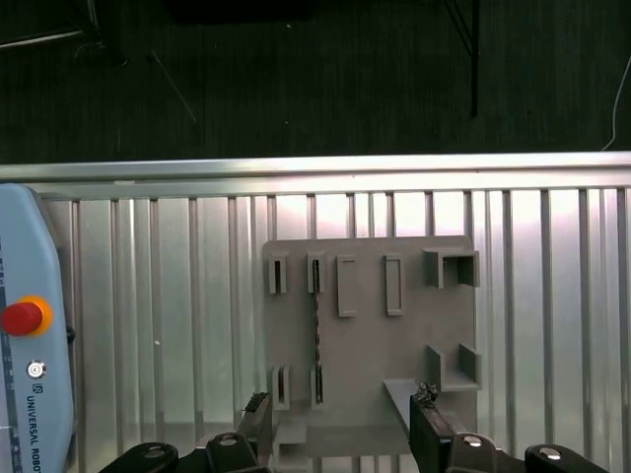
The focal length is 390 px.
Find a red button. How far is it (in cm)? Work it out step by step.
Location: (23, 317)
Edge pixels: (22, 303), (22, 335)
Size in pixels = 335 - 303 = 32 px
Actual size ≈ 2.8 cm
Depth = focal length · actual size / size in pixels = 390 · 2.8 / 32 = 34.1 cm
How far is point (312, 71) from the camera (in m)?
1.227
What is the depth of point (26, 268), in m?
0.355
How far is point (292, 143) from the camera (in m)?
1.221
